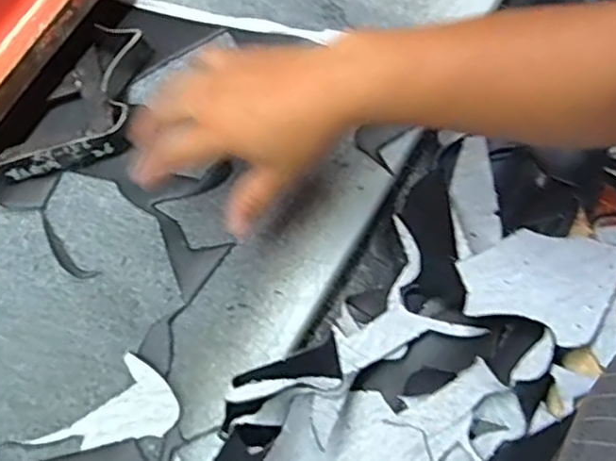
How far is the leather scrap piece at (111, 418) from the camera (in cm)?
44.0
